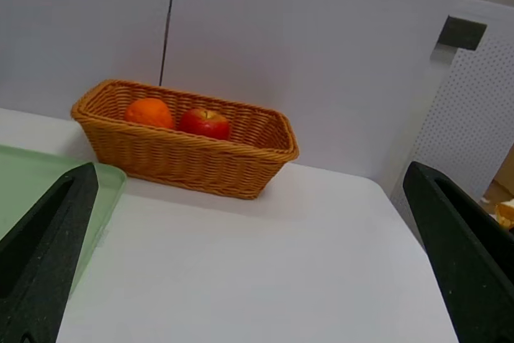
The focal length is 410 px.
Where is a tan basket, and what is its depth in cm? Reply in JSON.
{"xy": [168, 156], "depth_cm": 51.6}
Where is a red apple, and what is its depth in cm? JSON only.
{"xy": [203, 122], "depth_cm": 56.2}
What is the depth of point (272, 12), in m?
0.582
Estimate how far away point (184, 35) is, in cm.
60.4
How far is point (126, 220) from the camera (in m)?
0.459
